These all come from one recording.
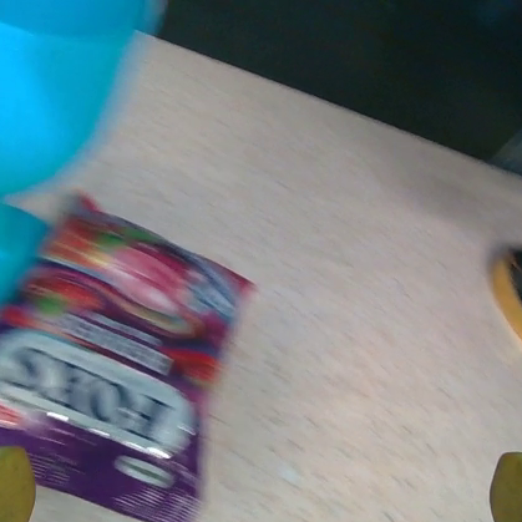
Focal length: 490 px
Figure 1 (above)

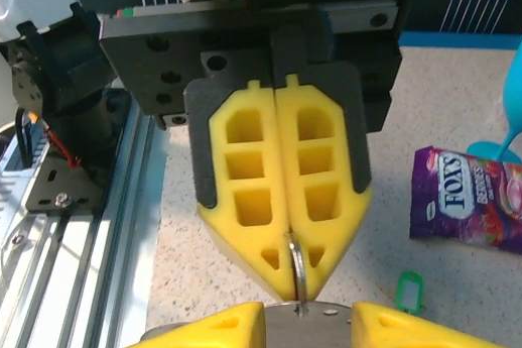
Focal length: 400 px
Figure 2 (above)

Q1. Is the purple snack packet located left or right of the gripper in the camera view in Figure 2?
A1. right

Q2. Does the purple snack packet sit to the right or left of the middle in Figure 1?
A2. left

